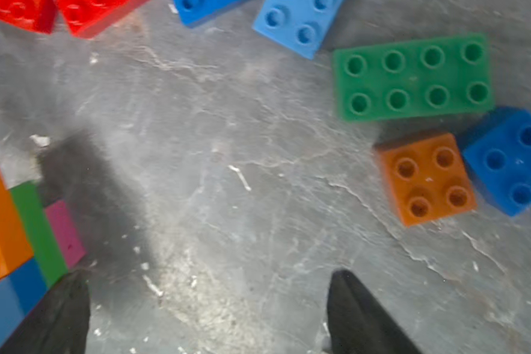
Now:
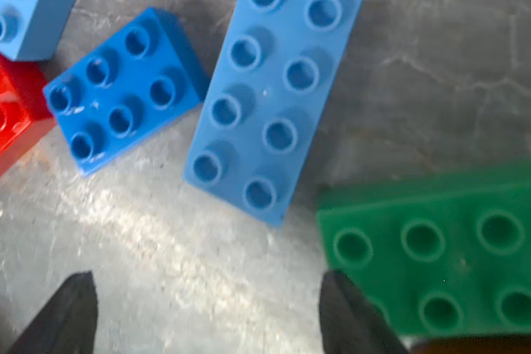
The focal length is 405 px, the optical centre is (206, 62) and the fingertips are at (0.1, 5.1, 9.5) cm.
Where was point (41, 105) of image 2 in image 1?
out of view
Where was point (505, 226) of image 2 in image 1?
[435, 54]
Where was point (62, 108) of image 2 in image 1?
out of view
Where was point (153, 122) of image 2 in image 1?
out of view
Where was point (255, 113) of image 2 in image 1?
out of view
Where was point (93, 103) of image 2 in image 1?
out of view
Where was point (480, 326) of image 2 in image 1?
[417, 106]
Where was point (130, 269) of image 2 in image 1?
[193, 100]
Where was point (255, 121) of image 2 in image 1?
out of view
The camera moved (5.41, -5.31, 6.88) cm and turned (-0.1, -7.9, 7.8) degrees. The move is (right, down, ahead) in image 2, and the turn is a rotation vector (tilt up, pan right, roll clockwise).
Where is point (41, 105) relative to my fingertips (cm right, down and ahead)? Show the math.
Same point in image 1: out of view, so can't triangulate
Depth ≈ 14.7 cm
Right of the camera = (x - centre x) · depth / focal length = (41 - 206) · 14.7 / 405 = -6.0 cm
Down from the camera = (y - centre y) · depth / focal length = (105 - 62) · 14.7 / 405 = 1.6 cm
Offset = (right, down, depth) - fingertips = (-6.0, 1.6, 14.7) - (0.1, 5.1, 9.5) = (-6.1, -3.5, 5.2) cm
Between the fingers? no
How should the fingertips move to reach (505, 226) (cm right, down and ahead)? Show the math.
Same point in image 1: (435, 54)
Lens distortion: small
Without the rotation = (435, 54) rotated by (0.1, 7.9, -7.8) degrees = (512, 15)
Disparity in y = 15 - 226 = -211 px
Pixels from centre = 15 - 62 = -47 px
Depth = (focal length · move down - pixels from centre · move ahead) / disparity = (405 · (-5.31) - (-47) · 6.88) / (-211) = (-2150.55 - (-323.36)) / (-211) = -1827.19 / (-211) = 8.7 cm
Right of the camera ≈ 6.4 cm
Down from the camera ≈ 3.3 cm
Offset = (right, down, depth) - fingertips = (6.4, 3.3, 8.7) - (0.1, 5.1, 9.5) = (6.3, -1.8, -0.8) cm
Between the fingers? no
